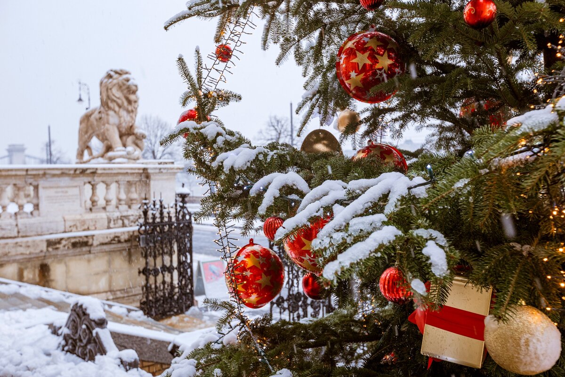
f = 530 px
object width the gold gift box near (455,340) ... 15 cm
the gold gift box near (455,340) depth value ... 130 cm
